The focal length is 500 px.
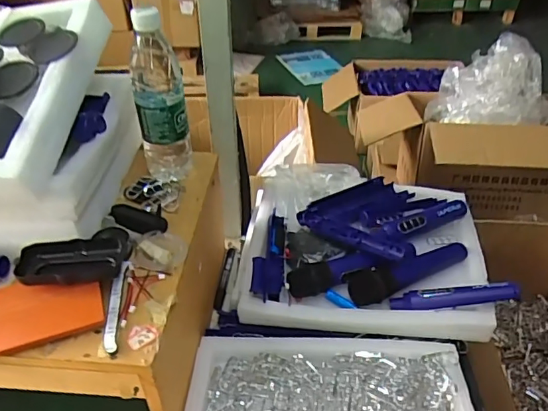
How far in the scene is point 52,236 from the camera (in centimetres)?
55.3

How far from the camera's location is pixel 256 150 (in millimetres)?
1592

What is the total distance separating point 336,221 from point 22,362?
1.563 feet

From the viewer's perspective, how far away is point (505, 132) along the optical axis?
1.41 m

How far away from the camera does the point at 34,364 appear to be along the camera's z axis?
0.49m

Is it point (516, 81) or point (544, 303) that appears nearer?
point (544, 303)

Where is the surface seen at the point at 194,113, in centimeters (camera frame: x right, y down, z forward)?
(-23.0, -26.7, 144.6)

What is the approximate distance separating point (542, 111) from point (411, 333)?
1.25 m

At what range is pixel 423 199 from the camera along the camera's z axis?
2.820 ft

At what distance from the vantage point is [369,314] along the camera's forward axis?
681mm

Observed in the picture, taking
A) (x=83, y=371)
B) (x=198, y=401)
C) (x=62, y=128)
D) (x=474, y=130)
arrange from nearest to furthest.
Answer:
(x=83, y=371), (x=62, y=128), (x=198, y=401), (x=474, y=130)

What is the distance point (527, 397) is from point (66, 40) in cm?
116.9

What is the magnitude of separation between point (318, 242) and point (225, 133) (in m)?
0.23

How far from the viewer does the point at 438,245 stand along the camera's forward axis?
2.597ft

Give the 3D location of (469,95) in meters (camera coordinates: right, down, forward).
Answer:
(0.637, -0.357, 1.622)

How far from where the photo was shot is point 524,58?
1.57 m

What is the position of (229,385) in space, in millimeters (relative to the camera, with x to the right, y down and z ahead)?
(-58, 236, 646)

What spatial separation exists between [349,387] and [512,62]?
1.33 metres

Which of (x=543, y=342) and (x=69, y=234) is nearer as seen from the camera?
(x=69, y=234)

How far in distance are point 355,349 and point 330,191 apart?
0.31 m

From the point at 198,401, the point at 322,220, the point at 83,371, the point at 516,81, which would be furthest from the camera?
the point at 516,81

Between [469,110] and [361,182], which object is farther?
[469,110]

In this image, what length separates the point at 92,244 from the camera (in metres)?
0.56
